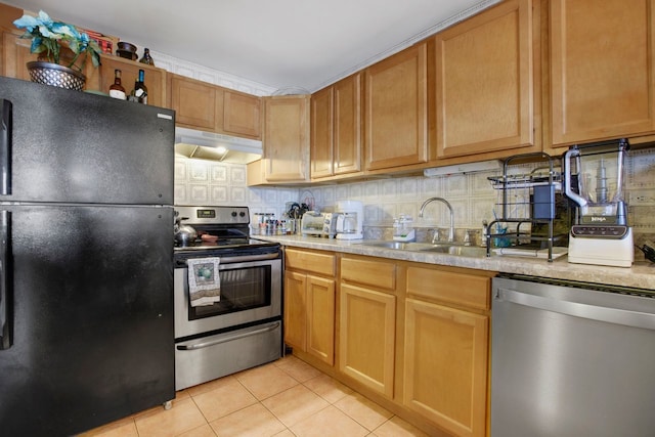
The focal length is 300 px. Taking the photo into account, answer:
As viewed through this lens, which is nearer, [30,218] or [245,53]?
[30,218]

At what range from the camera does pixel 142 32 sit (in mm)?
2098

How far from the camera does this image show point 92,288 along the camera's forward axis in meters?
1.51

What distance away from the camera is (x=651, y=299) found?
911mm

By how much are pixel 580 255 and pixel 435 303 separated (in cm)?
59

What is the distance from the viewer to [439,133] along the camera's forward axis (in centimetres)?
175

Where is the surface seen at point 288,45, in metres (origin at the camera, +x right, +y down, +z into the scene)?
(-0.29, -1.28, 2.26)

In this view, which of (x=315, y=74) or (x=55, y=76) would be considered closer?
(x=55, y=76)

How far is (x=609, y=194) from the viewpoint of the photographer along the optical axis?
4.31 feet

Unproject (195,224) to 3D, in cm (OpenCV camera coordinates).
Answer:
(-108, 5, 249)

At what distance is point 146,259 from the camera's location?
1.66 metres

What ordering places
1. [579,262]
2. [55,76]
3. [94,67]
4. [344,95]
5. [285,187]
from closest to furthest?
[579,262] < [55,76] < [94,67] < [344,95] < [285,187]

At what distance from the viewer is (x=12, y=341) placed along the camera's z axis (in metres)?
1.33

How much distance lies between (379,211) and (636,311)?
1.70 m

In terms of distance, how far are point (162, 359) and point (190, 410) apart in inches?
12.9

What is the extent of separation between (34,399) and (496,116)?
2.56 m

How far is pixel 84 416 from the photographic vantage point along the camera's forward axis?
1484mm

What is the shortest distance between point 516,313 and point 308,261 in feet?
4.20

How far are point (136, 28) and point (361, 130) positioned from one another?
1674 millimetres

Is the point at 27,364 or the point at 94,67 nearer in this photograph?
the point at 27,364

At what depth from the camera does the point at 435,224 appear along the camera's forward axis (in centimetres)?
213

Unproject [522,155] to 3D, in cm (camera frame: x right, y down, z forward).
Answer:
(89, -29, 138)

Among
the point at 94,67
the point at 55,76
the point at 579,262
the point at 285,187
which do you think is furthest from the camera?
the point at 285,187
